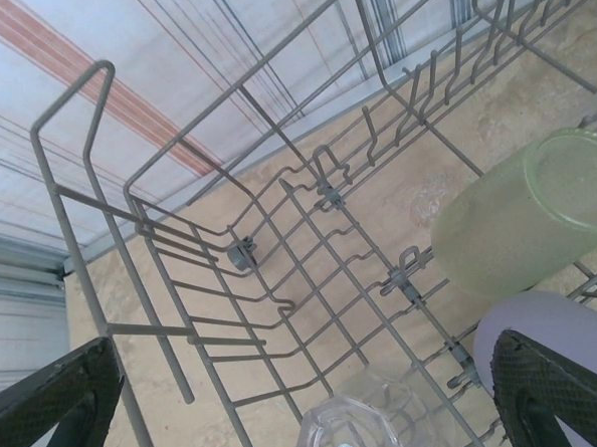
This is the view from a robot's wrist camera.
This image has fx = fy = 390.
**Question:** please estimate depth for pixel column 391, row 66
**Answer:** 17.1 in

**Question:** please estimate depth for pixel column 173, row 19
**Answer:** 13.0 in

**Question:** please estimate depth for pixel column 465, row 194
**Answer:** 10.1 in

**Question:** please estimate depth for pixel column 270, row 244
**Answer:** 16.9 in

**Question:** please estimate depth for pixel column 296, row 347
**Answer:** 15.2 in

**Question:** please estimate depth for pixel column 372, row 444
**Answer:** 8.4 in

